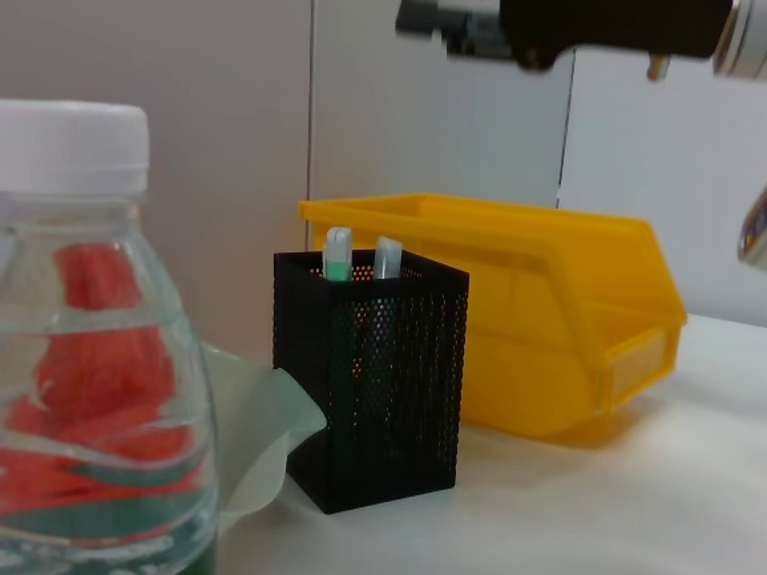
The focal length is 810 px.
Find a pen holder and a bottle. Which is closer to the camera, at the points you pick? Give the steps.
Pen holder: pixel (374, 400), depth: about 36.6 cm
Bottle: pixel (93, 400), depth: about 16.1 cm
Depths: 16.1 < 36.6
Closer: bottle
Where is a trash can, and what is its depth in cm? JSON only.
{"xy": [558, 333], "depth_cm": 43.6}
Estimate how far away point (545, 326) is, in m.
0.440
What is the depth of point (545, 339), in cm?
44.2
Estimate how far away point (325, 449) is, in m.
0.362
